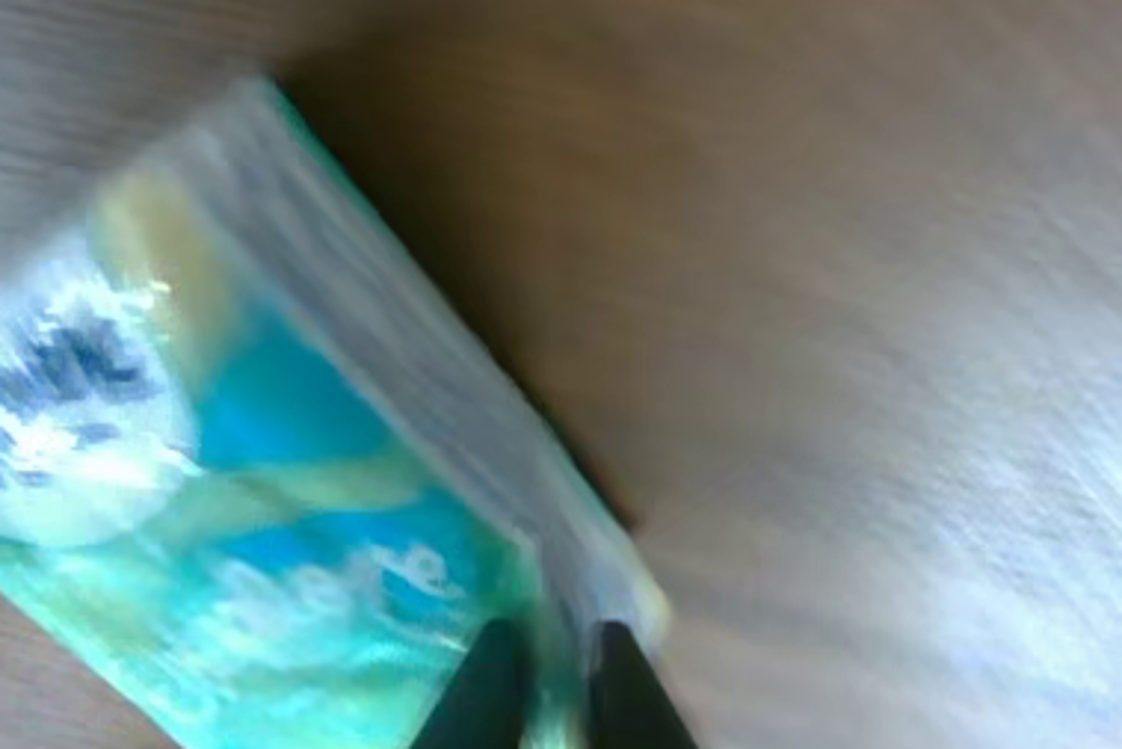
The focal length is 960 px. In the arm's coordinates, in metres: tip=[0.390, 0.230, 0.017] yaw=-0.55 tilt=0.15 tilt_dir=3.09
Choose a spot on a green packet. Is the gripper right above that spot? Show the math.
Green packet: pixel (199, 427)
Going straight down, the gripper lands at: (567, 562)
Gap right in the image: about -0.035 m
Gap up in the image: about 0.021 m
Image right, in the arm's axes = (cos(yaw), sin(yaw)) = (cos(-0.55), sin(-0.55)) = (0.853, -0.523)
Image up, in the arm's axes = (-sin(yaw), cos(yaw)) = (0.523, 0.853)
Move = gap right * image right + gap up * image up = -0.035 * (0.853, -0.523) + 0.021 * (0.523, 0.853) = (-0.019, 0.036) m
Target = tip + move = (0.390, 0.230) + (-0.019, 0.036) = (0.371, 0.266) m
Distance to move = sqrt((-0.019)^2 + 0.036^2) = 0.041 m
Lined up (within 0.02 m)? 0.041 >= 0.02, so no
